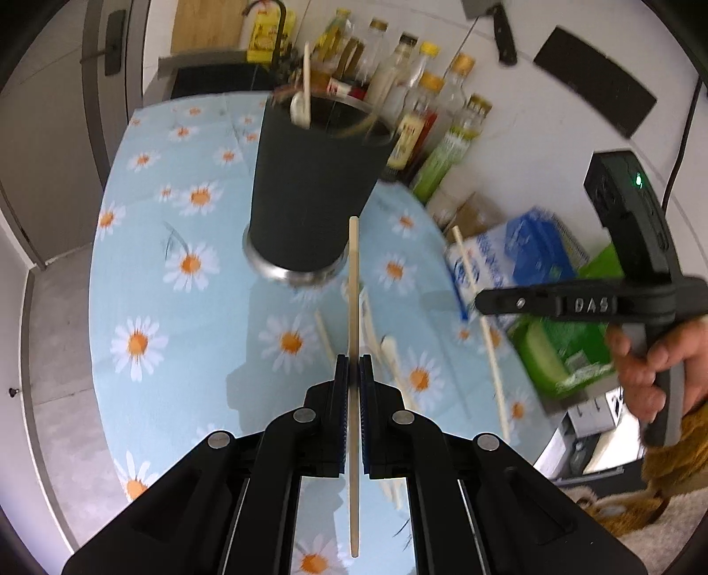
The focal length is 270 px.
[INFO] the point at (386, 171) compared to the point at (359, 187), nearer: The point at (359, 187).
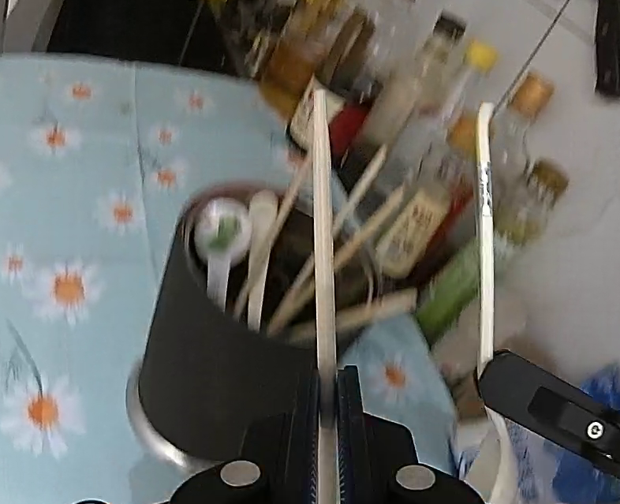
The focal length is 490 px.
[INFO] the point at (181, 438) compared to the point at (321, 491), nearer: The point at (321, 491).
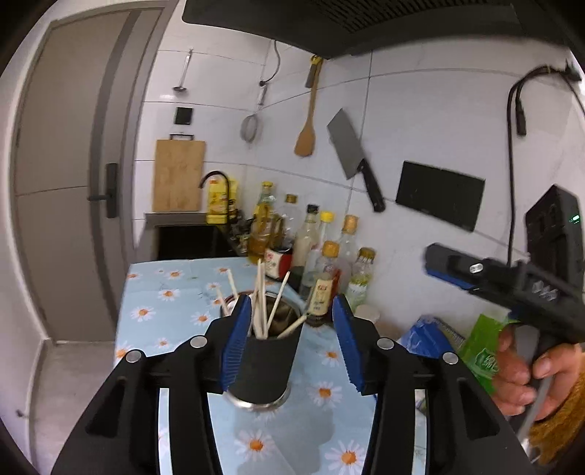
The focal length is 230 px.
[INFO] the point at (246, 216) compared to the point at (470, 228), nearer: The point at (470, 228).
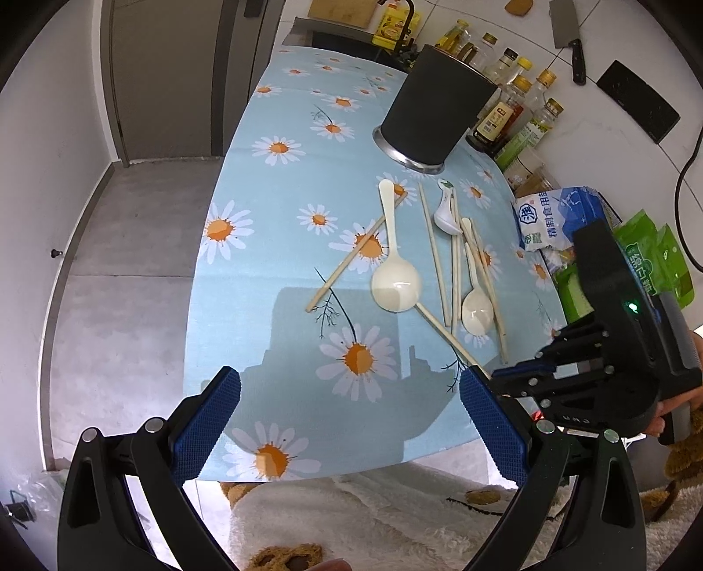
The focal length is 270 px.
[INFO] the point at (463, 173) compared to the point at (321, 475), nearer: The point at (321, 475).
